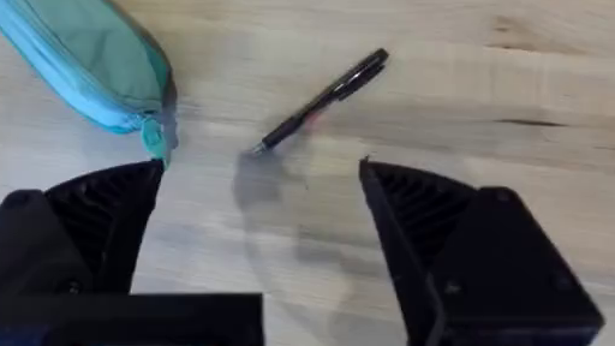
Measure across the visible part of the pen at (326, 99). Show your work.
Real size ≈ 13.8 cm
Edges: (257, 152), (389, 53)
Size in pixels = √((389 − 257)² + (152 − 53)²) = 165 px
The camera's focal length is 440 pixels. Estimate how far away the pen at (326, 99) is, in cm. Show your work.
Depth = focal length × real size ÷ size in pixels = 440 × 13.8 ÷ 165 = 36.8 cm
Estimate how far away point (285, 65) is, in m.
0.38
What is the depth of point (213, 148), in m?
0.39
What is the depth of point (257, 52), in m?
0.39
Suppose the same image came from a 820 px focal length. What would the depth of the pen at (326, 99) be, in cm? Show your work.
Depth = focal length × real size ÷ size in pixels = 820 × 13.8 ÷ 165 = 68.6 cm
